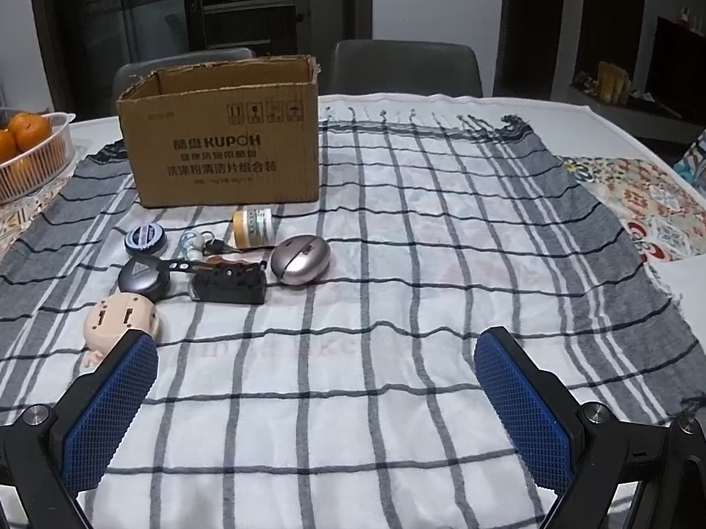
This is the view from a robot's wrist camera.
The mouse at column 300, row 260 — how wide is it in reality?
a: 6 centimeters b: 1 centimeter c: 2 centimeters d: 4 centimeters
a
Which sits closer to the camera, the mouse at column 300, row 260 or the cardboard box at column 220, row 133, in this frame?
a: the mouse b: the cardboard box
a
